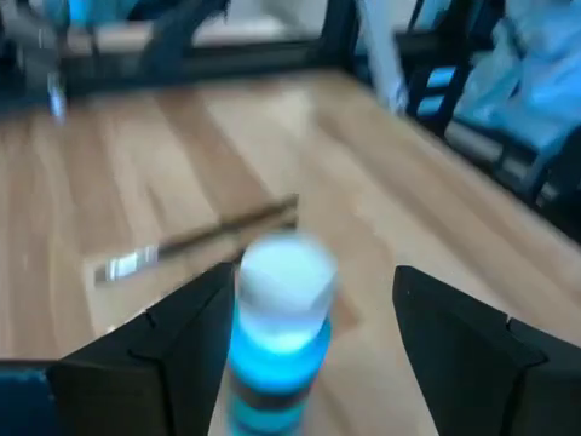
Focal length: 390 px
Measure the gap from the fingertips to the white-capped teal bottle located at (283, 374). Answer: About 2.7 centimeters.
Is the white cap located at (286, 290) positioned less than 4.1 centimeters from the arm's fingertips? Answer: yes
